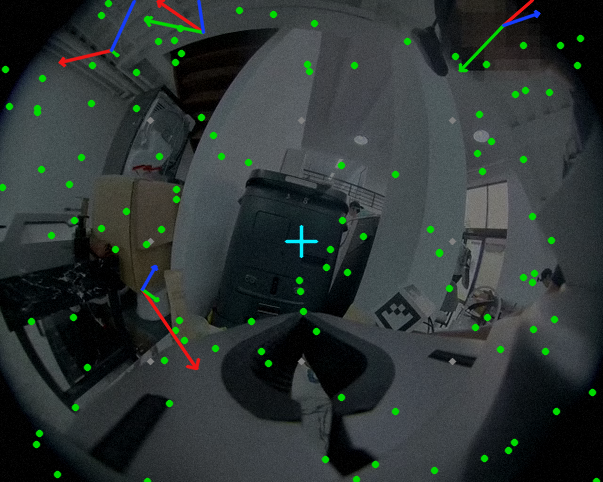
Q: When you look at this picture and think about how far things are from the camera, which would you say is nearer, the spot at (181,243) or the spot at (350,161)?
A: the spot at (181,243)
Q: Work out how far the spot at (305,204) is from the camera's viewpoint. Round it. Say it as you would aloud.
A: sixty-one centimetres
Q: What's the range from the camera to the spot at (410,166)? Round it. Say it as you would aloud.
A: thirty-eight centimetres
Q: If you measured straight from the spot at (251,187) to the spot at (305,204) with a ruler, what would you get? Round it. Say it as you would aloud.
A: twenty-seven centimetres
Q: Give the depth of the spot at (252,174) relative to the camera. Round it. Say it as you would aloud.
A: fifty-six centimetres
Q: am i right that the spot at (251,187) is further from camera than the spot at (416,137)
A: yes
